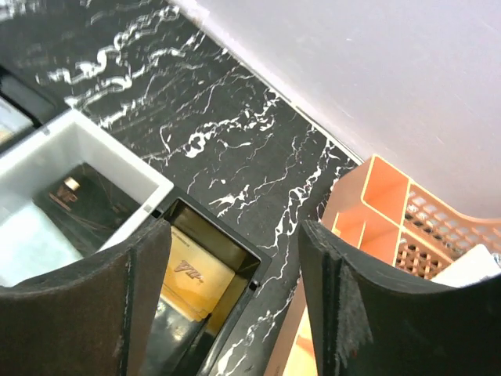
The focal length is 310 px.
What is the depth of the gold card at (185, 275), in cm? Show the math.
Real size ≈ 6.6 cm
Edges: (167, 301), (205, 250)
Size in pixels = √((205 - 167)² + (301 - 250)²) = 64 px
Depth = focal length · real size / size in pixels = 310 · 6.6 / 64 = 32.0 cm
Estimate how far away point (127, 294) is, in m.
0.10
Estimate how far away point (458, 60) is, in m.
0.36
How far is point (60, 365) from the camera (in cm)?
6.8
